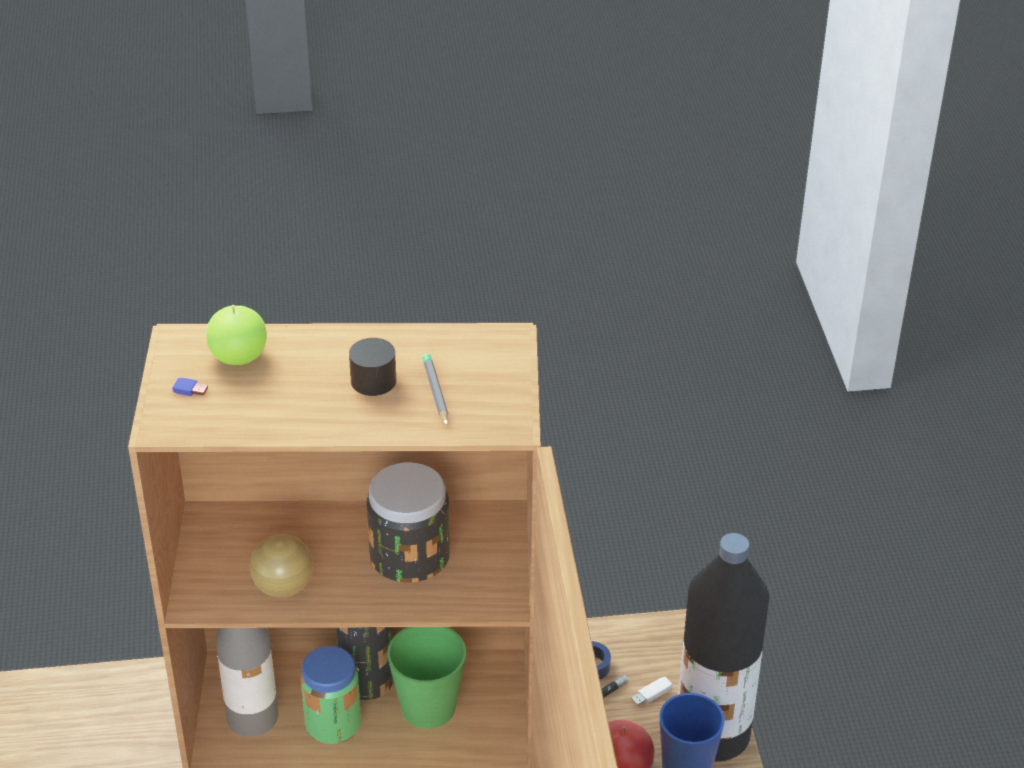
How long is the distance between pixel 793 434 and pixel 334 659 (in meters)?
1.578

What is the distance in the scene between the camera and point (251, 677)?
7.025ft

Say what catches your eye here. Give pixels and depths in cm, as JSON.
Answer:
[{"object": "pencil", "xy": [435, 387], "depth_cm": 189.2}, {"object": "plug", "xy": [652, 691], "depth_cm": 225.7}]

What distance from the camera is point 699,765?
2100 mm

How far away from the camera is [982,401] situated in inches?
142.40

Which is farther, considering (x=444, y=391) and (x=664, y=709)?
(x=664, y=709)

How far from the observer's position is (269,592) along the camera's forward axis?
200.2 cm

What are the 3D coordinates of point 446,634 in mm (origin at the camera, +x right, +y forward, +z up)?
(-76, 2208, -289)

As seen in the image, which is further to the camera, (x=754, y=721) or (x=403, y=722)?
(x=754, y=721)

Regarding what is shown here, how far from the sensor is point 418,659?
2.234m

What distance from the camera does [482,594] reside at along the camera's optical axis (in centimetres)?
203.6

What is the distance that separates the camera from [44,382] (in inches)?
143.38

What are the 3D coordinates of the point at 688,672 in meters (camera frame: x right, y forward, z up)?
(0.196, 2.124, -0.320)

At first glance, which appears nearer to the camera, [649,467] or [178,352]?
[178,352]

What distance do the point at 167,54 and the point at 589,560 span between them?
6.287 feet

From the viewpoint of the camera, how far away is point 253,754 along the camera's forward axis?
2.187 m

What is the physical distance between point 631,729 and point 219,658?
1.536ft

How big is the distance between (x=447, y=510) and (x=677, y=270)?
198.2cm
